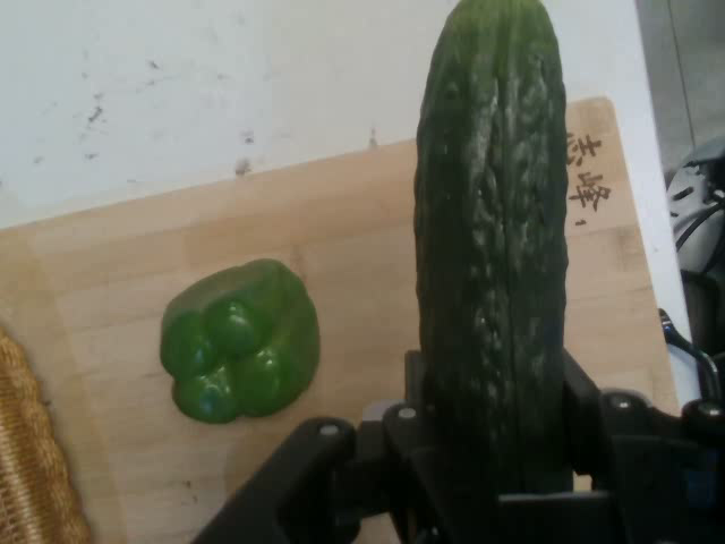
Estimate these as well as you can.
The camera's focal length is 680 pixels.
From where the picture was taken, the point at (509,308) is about 13.5 centimeters away.
